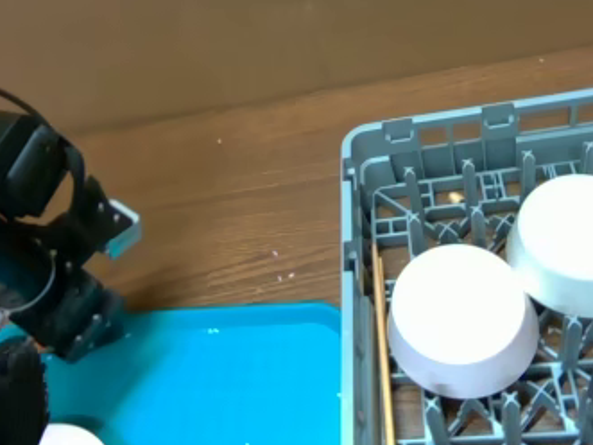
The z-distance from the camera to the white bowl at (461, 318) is 0.422 m.
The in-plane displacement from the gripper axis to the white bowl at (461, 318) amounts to 0.101 m to the right and 0.210 m down.
